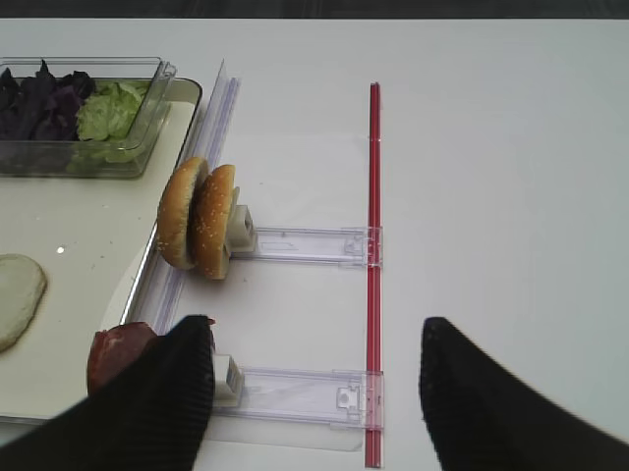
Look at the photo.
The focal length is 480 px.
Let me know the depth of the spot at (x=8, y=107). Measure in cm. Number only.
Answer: 47.4
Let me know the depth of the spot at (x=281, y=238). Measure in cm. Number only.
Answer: 41.4
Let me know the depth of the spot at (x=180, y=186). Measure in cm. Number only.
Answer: 33.9
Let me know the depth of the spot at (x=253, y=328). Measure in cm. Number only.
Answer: 37.0
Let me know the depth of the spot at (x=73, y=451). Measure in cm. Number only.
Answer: 6.5
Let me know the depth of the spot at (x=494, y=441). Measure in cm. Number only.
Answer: 7.4
